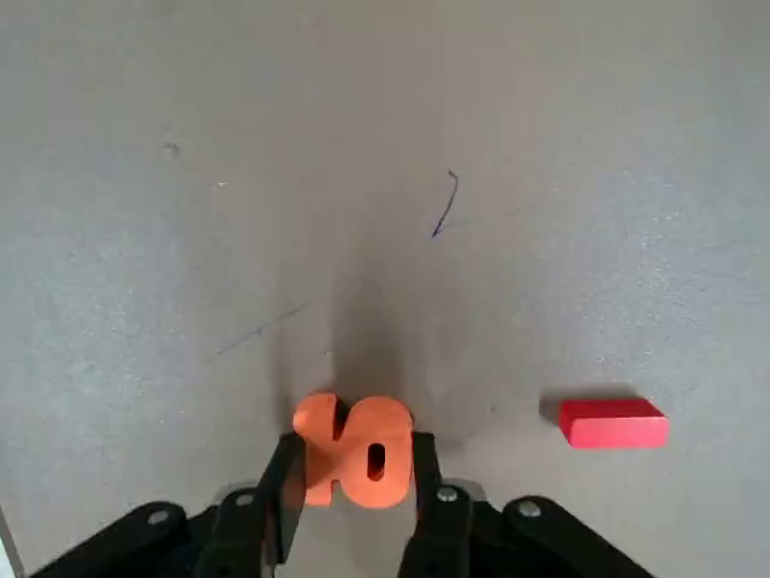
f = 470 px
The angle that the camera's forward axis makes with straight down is 14°.
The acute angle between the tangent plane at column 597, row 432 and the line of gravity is 86°.
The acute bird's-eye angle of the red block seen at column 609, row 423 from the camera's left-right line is 1°.
